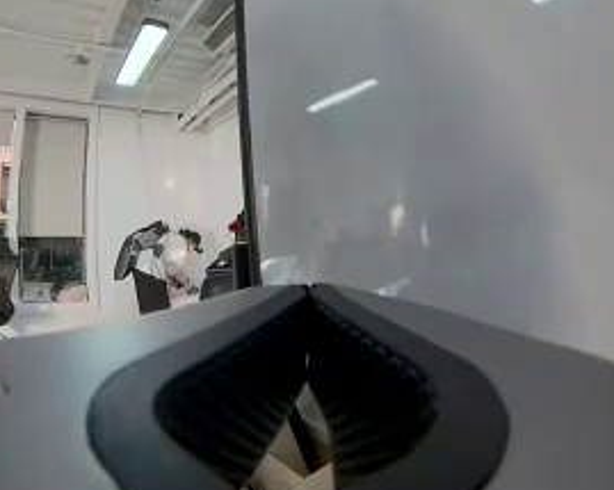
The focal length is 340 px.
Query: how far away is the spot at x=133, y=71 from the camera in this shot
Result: ~268.3cm.
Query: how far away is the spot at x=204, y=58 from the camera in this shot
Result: ~308.4cm.
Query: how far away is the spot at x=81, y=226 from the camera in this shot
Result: ~397.1cm.
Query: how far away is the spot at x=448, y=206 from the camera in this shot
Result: ~19.9cm.
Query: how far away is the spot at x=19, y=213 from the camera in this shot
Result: ~352.8cm.
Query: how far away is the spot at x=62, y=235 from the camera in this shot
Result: ~386.3cm.
